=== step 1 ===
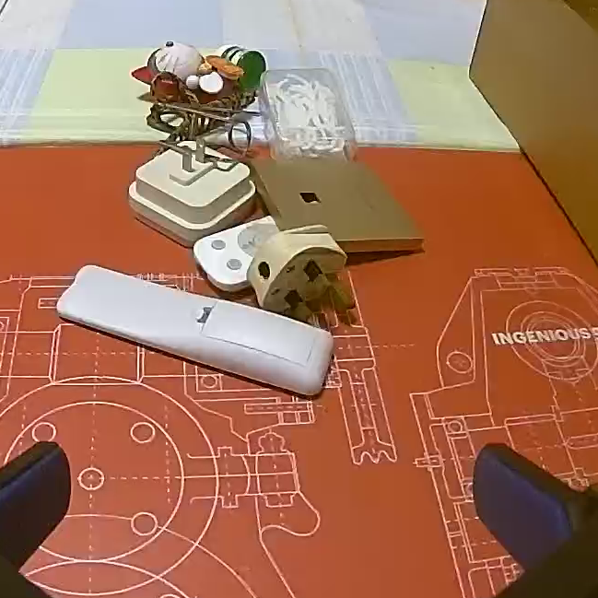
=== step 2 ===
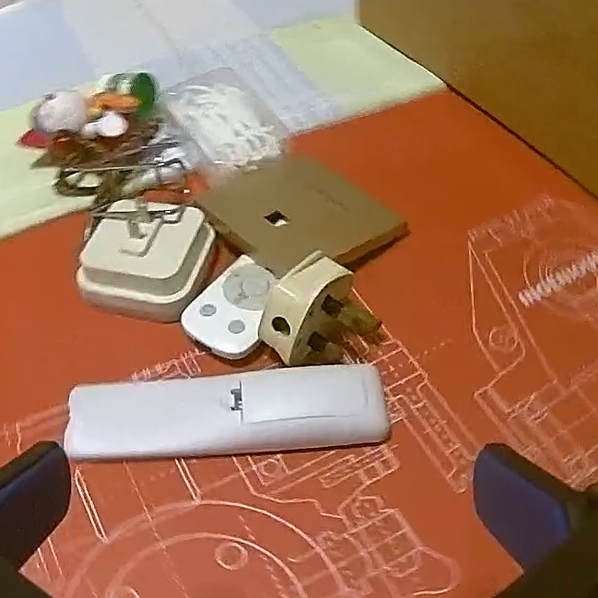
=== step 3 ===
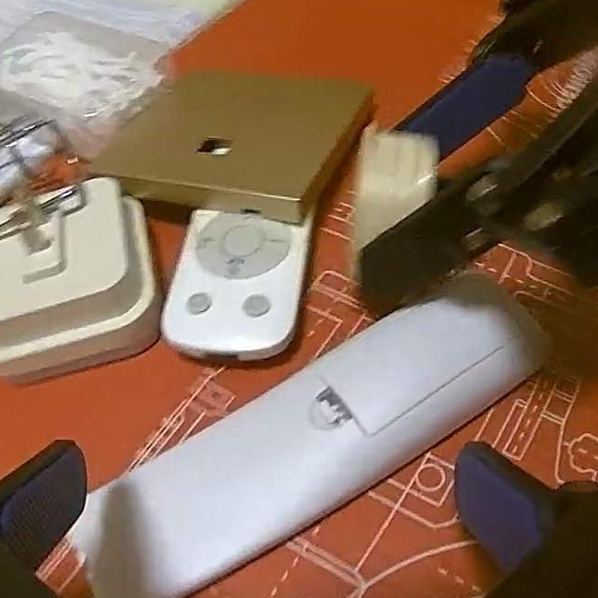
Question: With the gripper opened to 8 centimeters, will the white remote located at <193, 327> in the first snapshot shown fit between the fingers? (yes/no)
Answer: yes

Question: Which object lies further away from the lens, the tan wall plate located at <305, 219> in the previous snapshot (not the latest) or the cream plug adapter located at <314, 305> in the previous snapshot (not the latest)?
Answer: The tan wall plate, I'd say.

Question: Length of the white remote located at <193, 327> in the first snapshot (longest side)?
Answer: Estimated 14.7 centimeters.

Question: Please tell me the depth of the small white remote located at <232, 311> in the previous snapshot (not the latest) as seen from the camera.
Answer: The small white remote located at <232, 311> in the previous snapshot (not the latest) sits about 33.7 centimeters away.

